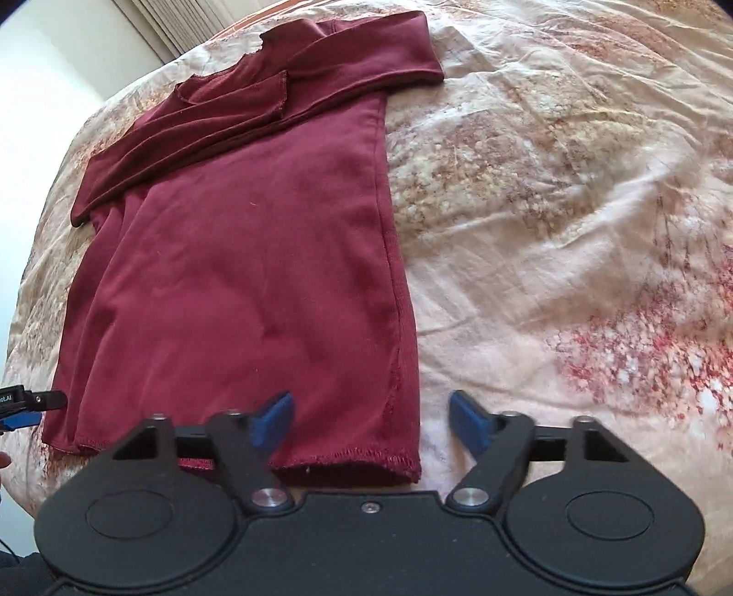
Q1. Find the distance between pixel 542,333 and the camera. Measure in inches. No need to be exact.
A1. The camera sees pixel 542,333 at a depth of 6 in.

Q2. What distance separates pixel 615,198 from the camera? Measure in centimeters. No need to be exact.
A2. Measured from the camera, pixel 615,198 is 17 cm away.

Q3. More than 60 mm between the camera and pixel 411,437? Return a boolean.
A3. true

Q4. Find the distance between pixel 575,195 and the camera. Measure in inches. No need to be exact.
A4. The estimated depth of pixel 575,195 from the camera is 7 in.

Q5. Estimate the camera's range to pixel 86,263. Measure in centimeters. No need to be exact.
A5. From the viewpoint of this photo, pixel 86,263 is 30 cm away.

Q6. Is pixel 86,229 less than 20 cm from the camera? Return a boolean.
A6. false

